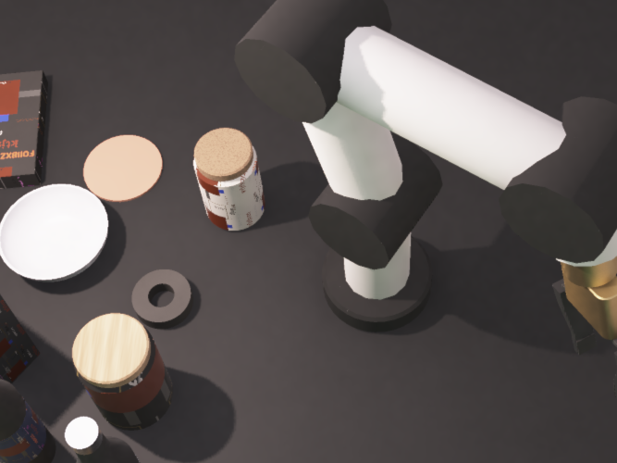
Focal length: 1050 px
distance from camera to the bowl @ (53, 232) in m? The depth is 1.33 metres.
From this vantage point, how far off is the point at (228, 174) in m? Around 1.21 metres.
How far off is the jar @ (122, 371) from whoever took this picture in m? About 1.08 metres.
